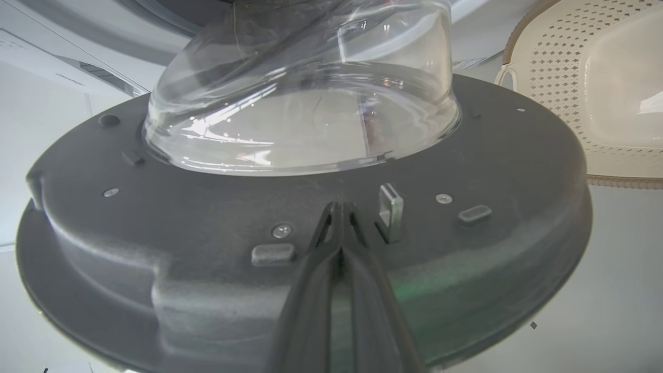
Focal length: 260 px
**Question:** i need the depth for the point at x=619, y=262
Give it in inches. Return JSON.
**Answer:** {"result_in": 14.8}

